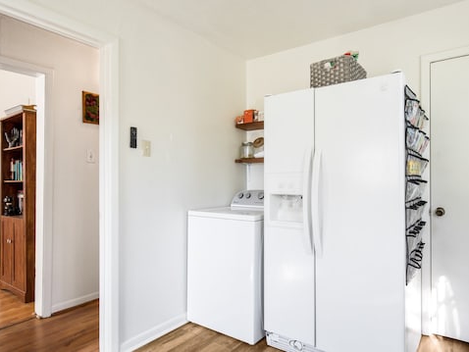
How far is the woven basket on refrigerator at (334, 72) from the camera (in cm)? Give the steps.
Edge pixels: (309, 83), (366, 71)
Real size ≈ 37.4 cm
Size in pixels = √((366 - 309)² + (83 - 71)²) = 58 px
Focal length ≈ 300 px
Distance = focal length · real size / size in pixels = 300 · 37.4 / 58 = 193.4 cm
